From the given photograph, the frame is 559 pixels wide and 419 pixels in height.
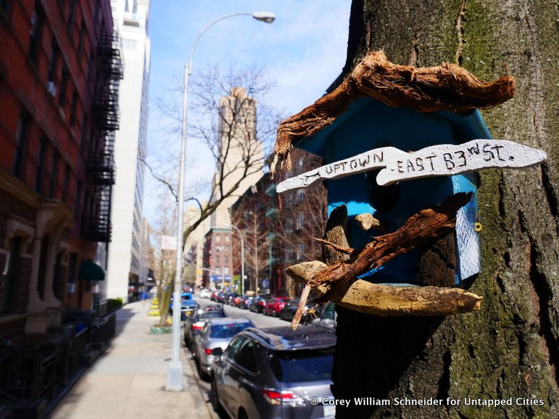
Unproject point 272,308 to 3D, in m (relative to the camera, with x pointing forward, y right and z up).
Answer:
(29.86, -0.51, -6.91)

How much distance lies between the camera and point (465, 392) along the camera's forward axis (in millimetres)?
1685

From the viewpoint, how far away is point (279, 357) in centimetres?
570

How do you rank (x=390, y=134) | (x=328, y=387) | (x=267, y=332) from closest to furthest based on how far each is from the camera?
(x=390, y=134) < (x=328, y=387) < (x=267, y=332)

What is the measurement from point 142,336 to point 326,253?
63.5 feet

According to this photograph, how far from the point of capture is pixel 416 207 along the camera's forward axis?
1.89 metres

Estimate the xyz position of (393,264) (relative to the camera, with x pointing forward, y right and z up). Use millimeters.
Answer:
(1893, 506, -243)

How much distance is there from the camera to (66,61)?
1631 centimetres

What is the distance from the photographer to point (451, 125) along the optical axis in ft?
6.05

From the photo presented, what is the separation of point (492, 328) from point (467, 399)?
11.5 inches

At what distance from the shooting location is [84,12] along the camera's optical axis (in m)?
19.3

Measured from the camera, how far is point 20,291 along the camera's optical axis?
12281 millimetres

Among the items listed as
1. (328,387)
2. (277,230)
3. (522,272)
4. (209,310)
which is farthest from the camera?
(277,230)

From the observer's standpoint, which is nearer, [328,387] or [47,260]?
[328,387]

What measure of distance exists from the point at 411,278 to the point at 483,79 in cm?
102

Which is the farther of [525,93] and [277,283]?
[277,283]

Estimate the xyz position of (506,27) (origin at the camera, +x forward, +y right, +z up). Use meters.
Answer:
(2.04, 1.09, 0.87)

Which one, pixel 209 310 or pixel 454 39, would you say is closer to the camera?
pixel 454 39

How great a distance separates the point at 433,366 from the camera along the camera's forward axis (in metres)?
1.79

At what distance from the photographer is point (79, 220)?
2173cm

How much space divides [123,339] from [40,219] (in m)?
7.00

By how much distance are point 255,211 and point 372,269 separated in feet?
153

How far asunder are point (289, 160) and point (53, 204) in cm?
1382
